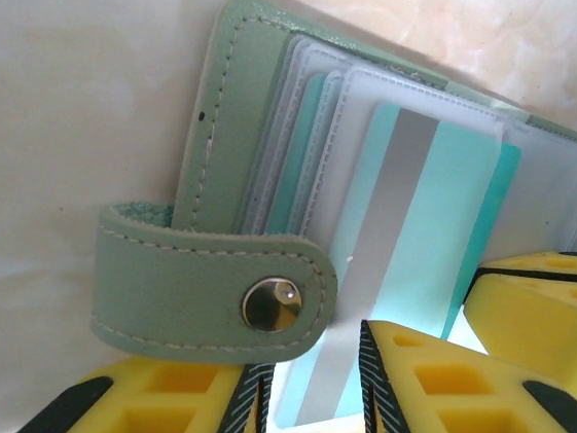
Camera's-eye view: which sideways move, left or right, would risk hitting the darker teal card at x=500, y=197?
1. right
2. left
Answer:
1. right
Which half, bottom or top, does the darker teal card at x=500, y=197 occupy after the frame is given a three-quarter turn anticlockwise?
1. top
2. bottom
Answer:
2. bottom
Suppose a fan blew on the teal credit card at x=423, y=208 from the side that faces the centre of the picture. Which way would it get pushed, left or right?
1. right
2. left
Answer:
1. right
